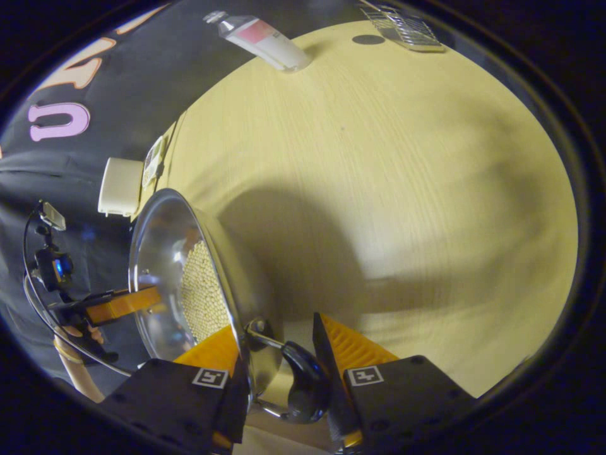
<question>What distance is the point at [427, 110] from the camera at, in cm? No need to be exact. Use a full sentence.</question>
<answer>In camera coordinates, the point at [427, 110] has a depth of 15 centimetres.</answer>
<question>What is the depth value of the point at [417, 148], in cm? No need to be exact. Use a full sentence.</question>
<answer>The camera is separated from the point at [417, 148] by 16 centimetres.</answer>
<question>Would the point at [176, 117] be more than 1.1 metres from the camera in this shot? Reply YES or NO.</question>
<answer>NO</answer>
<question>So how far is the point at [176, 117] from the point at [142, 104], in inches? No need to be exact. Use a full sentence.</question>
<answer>The 3D distance between the point at [176, 117] and the point at [142, 104] comes to 5 inches.</answer>
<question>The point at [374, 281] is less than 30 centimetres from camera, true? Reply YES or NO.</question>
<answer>YES</answer>
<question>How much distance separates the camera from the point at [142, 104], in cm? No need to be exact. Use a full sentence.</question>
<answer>Measured from the camera, the point at [142, 104] is 31 centimetres away.</answer>
